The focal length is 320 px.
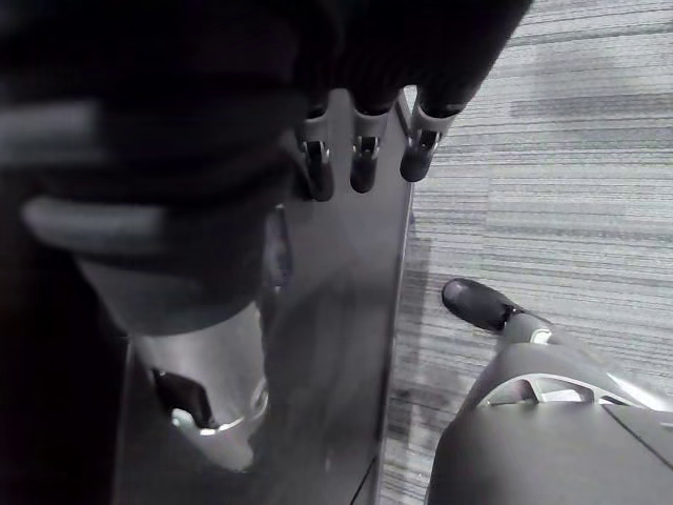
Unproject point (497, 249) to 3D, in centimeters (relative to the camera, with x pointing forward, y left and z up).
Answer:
(58.2, -31.3, 2.6)

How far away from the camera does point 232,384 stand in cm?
7.7

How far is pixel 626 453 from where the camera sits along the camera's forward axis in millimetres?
149

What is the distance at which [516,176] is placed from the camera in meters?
0.58

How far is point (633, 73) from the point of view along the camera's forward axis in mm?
513

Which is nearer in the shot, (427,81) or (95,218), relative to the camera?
(95,218)

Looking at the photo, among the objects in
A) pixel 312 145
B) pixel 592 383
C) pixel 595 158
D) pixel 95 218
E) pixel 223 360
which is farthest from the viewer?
pixel 595 158

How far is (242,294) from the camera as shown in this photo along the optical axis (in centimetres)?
6.9

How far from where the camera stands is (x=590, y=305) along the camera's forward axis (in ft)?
1.69

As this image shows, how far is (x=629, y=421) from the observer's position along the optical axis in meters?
0.17

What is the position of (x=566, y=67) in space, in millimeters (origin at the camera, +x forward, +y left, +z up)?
(558, -426, 349)

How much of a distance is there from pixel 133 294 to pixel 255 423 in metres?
0.06

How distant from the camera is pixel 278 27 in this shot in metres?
0.05

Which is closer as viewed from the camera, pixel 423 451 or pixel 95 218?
pixel 95 218

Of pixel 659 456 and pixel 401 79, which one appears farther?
pixel 659 456

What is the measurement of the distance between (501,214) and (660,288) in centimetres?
25.7

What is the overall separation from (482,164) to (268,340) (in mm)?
602

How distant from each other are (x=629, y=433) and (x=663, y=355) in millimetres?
469

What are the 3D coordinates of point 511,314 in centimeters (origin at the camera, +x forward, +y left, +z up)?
(56.6, -32.9, -9.0)

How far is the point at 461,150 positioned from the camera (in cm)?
62.5

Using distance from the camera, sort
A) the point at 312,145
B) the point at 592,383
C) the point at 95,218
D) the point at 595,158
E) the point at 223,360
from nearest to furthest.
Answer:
the point at 95,218
the point at 223,360
the point at 312,145
the point at 592,383
the point at 595,158

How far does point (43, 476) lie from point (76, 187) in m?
0.07

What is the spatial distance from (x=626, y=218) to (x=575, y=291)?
139 millimetres
